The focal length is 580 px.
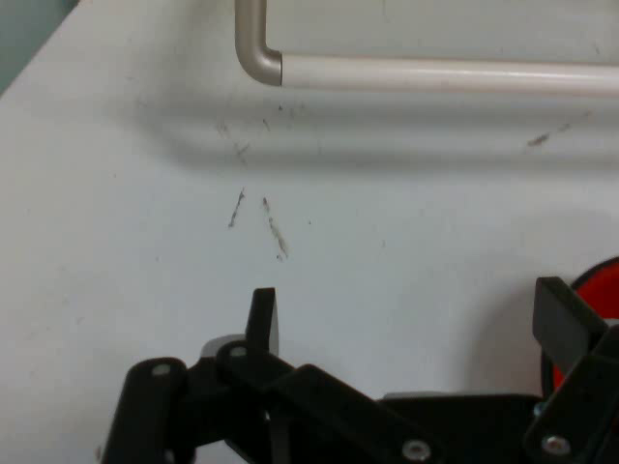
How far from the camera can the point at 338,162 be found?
1.253 feet

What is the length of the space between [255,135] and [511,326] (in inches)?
7.78

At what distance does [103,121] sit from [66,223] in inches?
3.03

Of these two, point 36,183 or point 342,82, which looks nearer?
point 342,82

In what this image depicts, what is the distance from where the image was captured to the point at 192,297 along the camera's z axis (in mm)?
328

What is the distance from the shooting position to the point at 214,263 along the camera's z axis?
33.9 cm

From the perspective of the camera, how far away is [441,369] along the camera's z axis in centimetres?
32.2

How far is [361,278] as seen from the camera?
343mm

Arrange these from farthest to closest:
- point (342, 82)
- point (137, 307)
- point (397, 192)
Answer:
point (397, 192) → point (137, 307) → point (342, 82)

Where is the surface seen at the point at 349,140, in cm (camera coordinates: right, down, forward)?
(2.6, -6.1, 39.2)

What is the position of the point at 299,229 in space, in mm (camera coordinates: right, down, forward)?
(-7, -1, 355)

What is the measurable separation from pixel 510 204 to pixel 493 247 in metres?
0.036

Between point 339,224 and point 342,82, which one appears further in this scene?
point 339,224

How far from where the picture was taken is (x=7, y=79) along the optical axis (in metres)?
0.407

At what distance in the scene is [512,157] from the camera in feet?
1.304

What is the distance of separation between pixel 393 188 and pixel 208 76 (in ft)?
0.491

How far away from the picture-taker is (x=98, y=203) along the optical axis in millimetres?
351

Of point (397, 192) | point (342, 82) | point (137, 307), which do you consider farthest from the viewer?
point (397, 192)

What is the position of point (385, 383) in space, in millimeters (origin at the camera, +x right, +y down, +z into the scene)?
(40, 82, 315)

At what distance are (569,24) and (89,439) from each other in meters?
0.446

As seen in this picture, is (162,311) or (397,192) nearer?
(162,311)

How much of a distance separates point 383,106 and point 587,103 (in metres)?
0.151

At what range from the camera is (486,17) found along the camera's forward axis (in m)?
0.459
